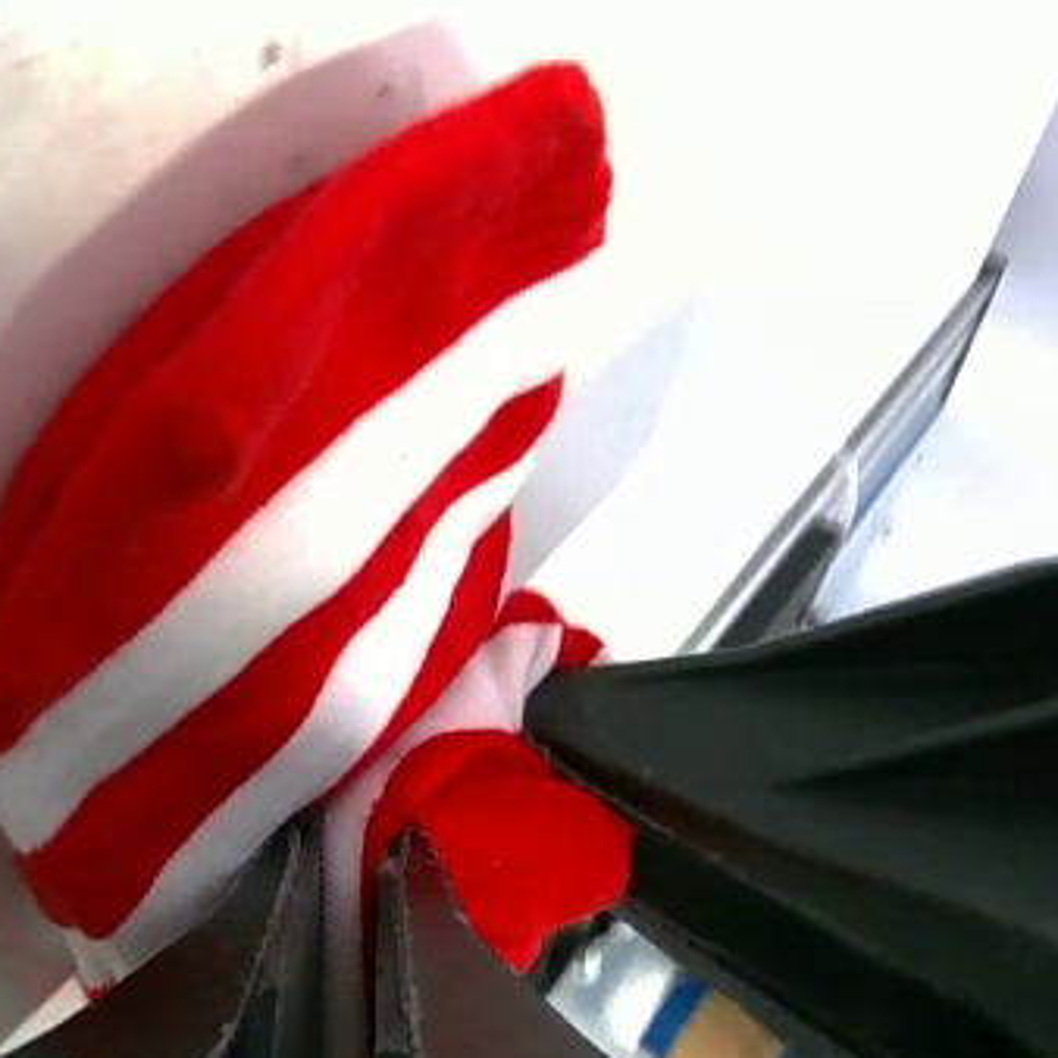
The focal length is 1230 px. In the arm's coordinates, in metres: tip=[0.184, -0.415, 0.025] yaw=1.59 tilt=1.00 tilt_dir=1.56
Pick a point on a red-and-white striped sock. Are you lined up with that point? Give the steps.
Red-and-white striped sock: pixel (236, 605)
Going straight down, the gripper lands at: (263, 796)
Gap right in the picture: about -0.011 m
Gap up in the picture: about 0.051 m
Picture right, in the arm's axes = (cos(yaw), sin(yaw)) = (cos(1.59), sin(1.59)) = (-0.019, 1.000)
Picture up, in the arm's axes = (-sin(yaw), cos(yaw)) = (-1.000, -0.019)
Move = gap right * picture right + gap up * picture up = -0.011 * (-0.019, 1.000) + 0.051 * (-1.000, -0.019) = (-0.051, -0.012) m
Target = tip + move = (0.184, -0.415) + (-0.051, -0.012) = (0.133, -0.427) m
Distance to move = sqrt((-0.051)^2 + (-0.012)^2) = 0.052 m
Lined up (within 0.02 m)? 0.052 >= 0.02, so no
